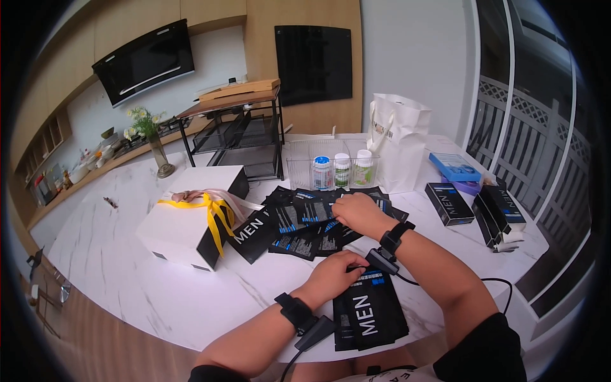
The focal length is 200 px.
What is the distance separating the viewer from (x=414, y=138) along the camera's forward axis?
17.40 inches

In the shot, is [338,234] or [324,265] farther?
[338,234]

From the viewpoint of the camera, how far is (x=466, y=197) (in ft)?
1.478

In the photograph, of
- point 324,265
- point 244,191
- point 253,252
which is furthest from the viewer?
point 244,191

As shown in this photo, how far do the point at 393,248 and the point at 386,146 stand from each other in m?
0.302

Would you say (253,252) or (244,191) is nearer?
(253,252)

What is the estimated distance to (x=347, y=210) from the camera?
1.206ft

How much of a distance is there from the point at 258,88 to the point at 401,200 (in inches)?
22.22

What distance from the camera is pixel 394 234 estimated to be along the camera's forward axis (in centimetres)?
30.4

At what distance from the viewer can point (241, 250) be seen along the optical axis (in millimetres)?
405

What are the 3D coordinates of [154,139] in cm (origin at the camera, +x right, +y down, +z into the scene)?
(-64.1, -21.8, 63.4)

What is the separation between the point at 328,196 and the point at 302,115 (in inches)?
44.89

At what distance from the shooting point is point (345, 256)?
1.055 feet

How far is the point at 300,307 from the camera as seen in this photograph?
251 mm

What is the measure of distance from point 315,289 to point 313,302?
0.021m

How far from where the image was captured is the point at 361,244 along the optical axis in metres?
0.409

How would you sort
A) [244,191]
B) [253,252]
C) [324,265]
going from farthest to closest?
[244,191] → [253,252] → [324,265]

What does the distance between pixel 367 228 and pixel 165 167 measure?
0.838 m

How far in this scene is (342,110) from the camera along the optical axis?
58.89 inches

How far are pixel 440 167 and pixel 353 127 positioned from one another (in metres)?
0.924

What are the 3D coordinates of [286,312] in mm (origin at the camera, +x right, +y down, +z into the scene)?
(-26, 175, 239)

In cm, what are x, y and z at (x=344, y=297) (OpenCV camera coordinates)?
(7.0, 18.9, 30.4)
